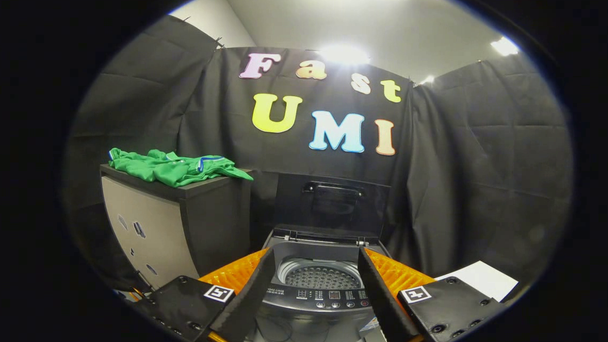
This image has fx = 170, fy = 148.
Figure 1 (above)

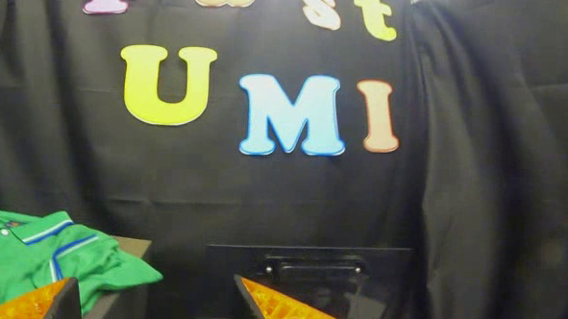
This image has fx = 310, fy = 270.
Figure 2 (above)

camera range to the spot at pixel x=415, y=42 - 126.5 cm
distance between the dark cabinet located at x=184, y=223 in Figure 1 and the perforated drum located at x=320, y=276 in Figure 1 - 43.6 cm
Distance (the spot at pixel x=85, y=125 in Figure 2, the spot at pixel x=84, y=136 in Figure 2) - 4.3 cm
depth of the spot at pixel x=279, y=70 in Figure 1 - 109.5 cm
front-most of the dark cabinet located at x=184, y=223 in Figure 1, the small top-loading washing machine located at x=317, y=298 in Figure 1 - the dark cabinet
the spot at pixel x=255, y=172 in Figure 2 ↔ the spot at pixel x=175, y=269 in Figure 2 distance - 44.2 cm
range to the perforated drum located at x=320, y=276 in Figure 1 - 43.9 cm
